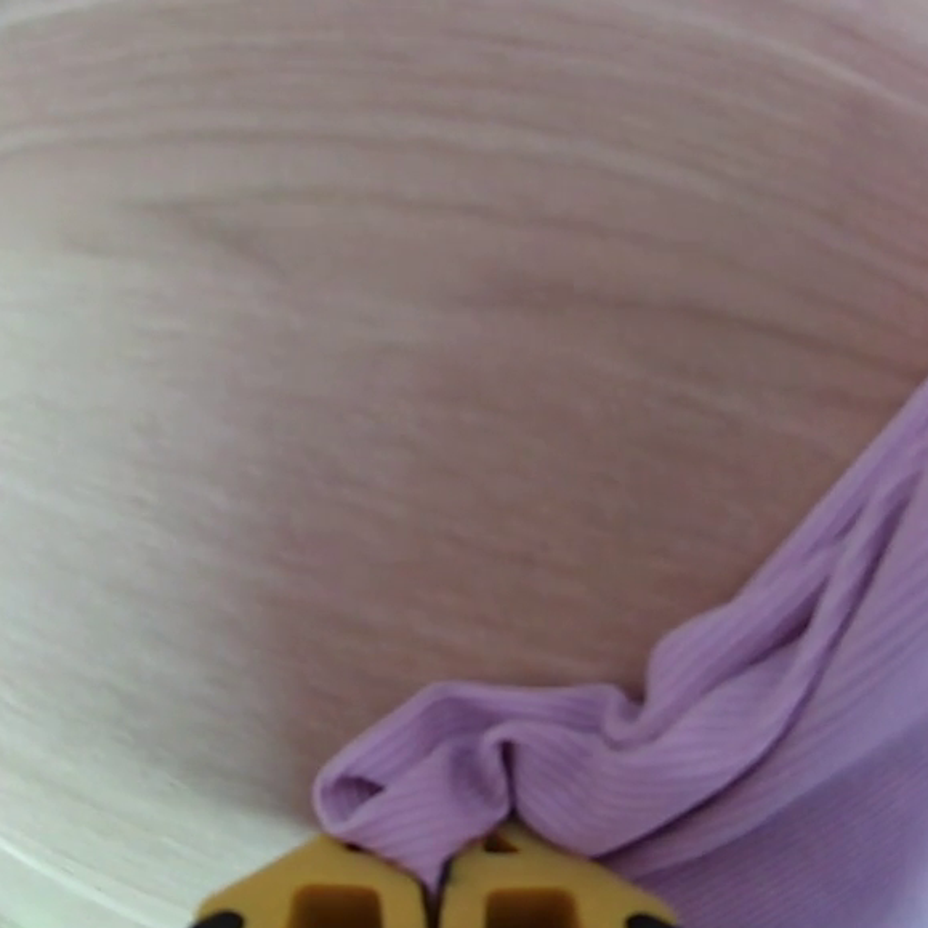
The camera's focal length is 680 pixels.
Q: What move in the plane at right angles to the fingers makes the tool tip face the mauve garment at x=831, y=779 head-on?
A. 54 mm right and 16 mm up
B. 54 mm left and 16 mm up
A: A
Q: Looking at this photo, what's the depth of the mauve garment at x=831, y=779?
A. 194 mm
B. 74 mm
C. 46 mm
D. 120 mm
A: B
